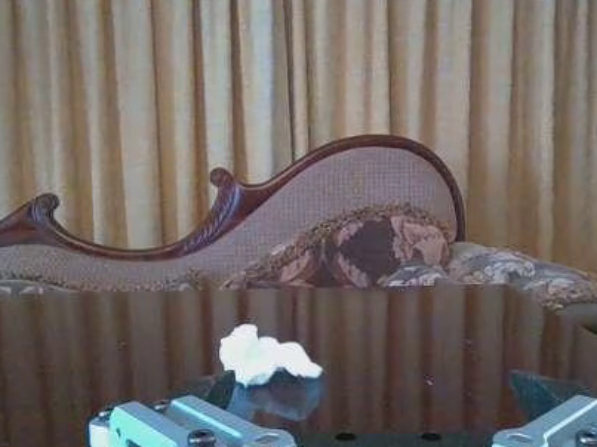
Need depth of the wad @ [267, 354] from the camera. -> about 0.42 m
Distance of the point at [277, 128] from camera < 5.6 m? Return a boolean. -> true
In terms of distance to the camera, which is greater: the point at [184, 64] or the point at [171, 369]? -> the point at [184, 64]
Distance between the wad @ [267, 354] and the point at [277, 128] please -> about 2.04 m
